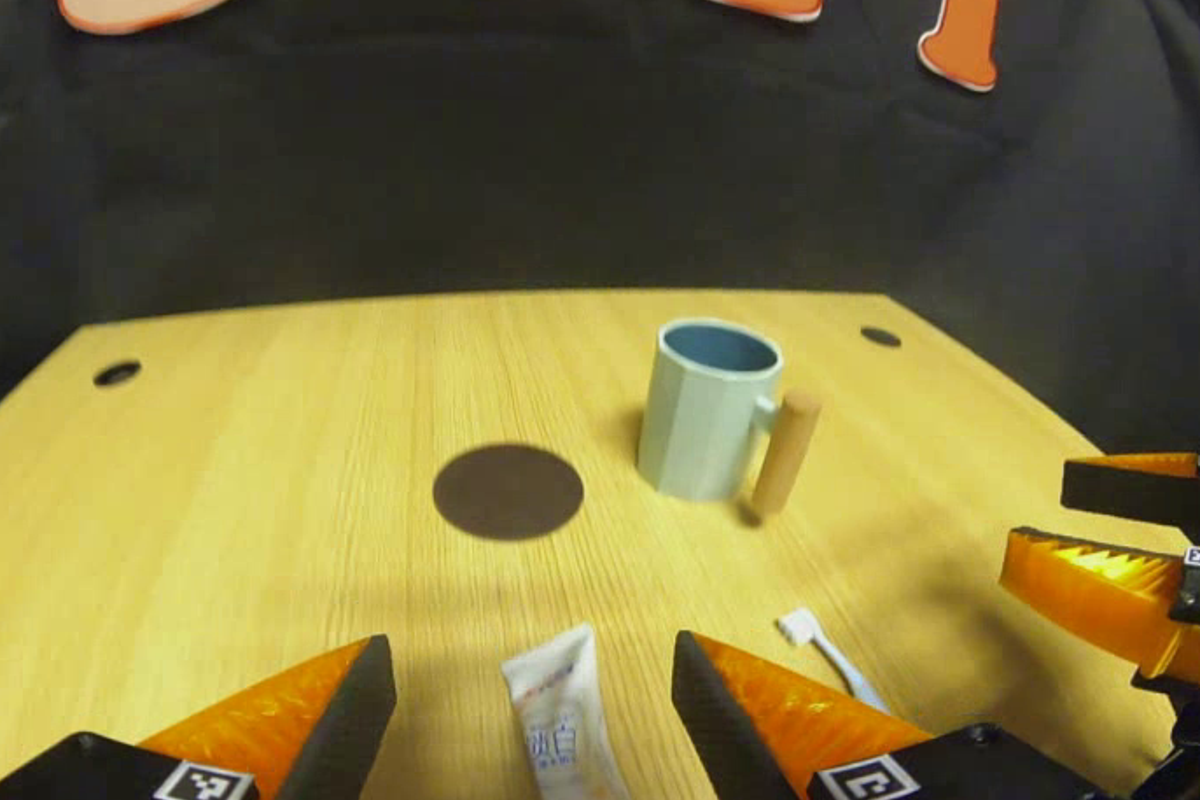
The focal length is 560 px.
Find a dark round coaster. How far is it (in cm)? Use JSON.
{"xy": [506, 487], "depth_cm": 31.7}
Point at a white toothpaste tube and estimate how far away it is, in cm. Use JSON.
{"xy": [576, 720], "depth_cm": 18.2}
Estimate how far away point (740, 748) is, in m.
0.086
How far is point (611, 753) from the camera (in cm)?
17.7
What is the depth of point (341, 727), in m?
0.094
